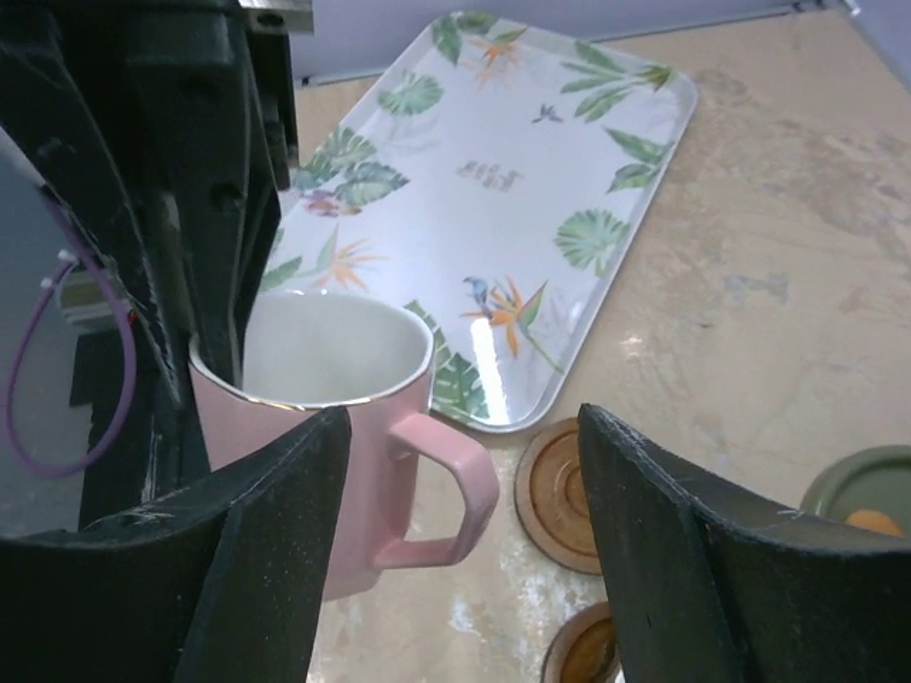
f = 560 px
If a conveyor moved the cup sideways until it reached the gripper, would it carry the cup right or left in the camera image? Right
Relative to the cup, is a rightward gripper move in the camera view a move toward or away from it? Away from
